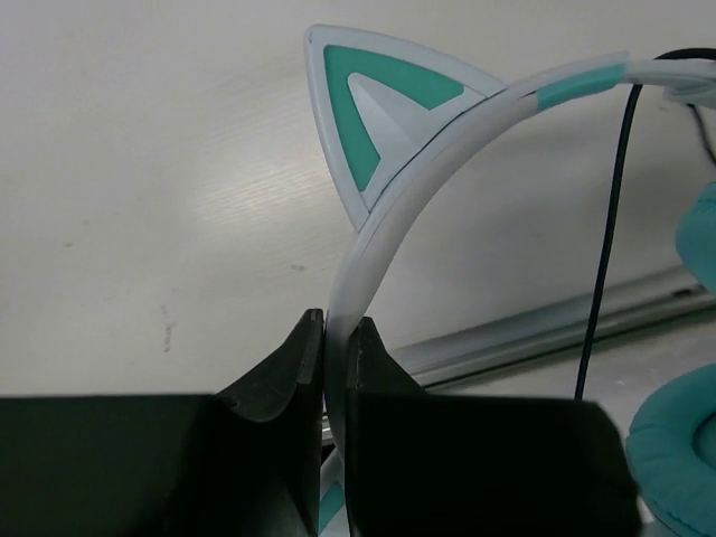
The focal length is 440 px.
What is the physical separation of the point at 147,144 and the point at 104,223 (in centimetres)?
7.2

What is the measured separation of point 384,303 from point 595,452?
29.8 centimetres

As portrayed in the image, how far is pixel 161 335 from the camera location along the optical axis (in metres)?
0.357

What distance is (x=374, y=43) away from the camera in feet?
0.345

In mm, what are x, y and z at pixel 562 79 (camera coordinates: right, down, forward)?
(50, -48, 108)

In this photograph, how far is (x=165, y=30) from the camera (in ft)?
0.997

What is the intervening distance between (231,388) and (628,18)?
0.321m

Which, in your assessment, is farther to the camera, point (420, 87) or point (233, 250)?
point (233, 250)

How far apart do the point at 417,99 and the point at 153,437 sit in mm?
100

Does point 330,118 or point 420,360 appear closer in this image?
point 330,118

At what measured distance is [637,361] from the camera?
30.8 cm

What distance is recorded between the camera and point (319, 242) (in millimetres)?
324

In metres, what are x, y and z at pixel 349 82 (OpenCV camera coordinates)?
(-0.002, -0.047, 0.108)

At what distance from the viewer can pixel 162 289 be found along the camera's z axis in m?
0.347

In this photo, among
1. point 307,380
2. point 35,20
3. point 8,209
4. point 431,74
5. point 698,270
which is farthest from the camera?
point 8,209

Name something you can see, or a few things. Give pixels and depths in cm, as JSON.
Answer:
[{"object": "pale headband", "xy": [414, 190], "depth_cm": 11.5}]

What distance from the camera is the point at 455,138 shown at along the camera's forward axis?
0.111m

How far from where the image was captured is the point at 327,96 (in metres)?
0.110
